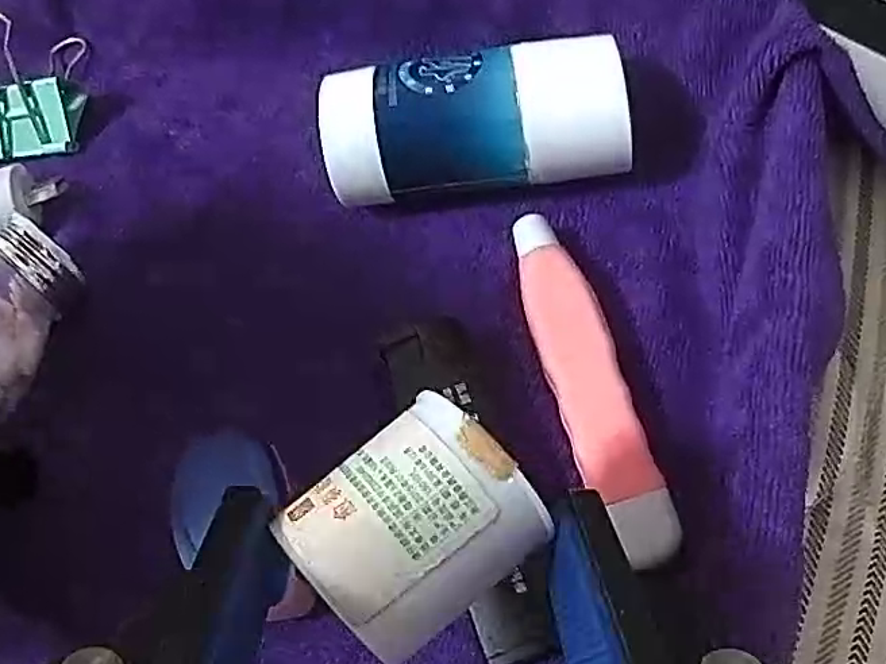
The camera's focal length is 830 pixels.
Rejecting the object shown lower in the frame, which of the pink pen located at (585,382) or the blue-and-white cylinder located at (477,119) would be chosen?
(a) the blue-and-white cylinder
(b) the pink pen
(a)
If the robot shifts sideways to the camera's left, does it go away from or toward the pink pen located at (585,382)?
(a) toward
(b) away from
(b)
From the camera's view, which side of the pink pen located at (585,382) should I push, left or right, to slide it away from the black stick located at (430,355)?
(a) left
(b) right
(a)
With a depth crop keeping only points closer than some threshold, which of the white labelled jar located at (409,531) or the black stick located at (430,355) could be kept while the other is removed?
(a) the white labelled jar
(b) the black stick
(a)
